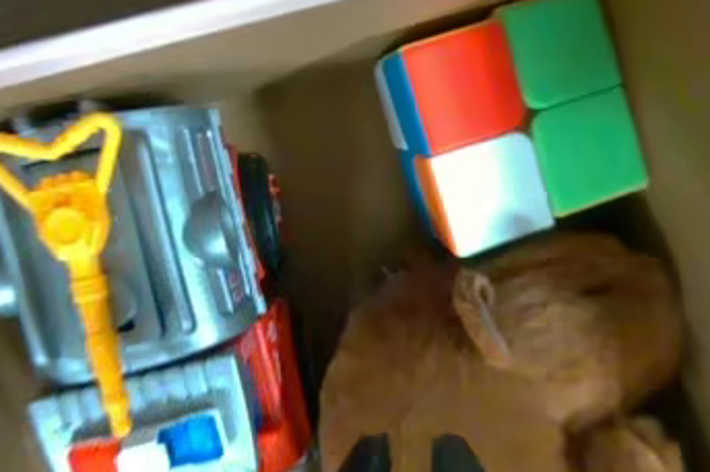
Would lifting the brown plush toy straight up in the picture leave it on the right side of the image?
yes
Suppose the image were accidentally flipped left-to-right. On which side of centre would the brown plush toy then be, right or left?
left
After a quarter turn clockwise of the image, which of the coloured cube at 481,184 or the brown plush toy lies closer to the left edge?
the brown plush toy
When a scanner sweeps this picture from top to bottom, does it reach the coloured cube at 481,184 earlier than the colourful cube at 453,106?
no
